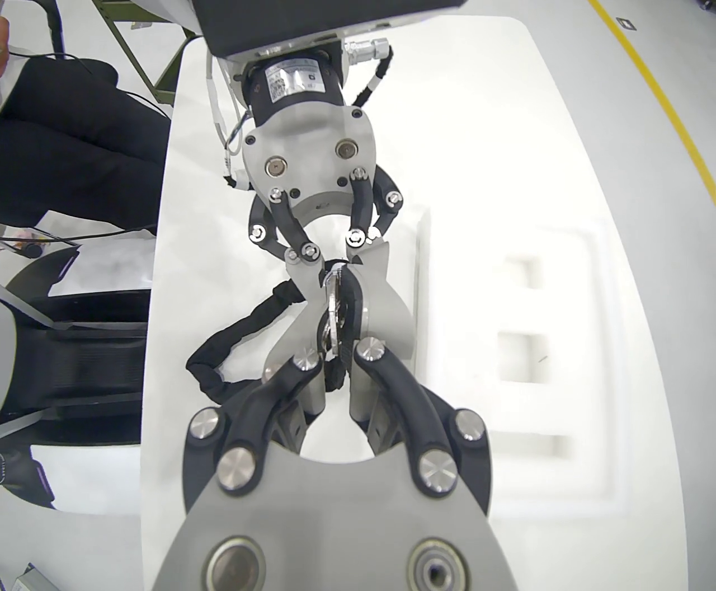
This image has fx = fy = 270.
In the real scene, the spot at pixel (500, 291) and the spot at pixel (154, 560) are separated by 18 in, point to point.
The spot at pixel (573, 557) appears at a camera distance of 9 in.
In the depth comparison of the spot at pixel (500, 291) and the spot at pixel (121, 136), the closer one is the spot at pixel (500, 291).
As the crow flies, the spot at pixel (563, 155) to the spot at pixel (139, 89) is 64 in.
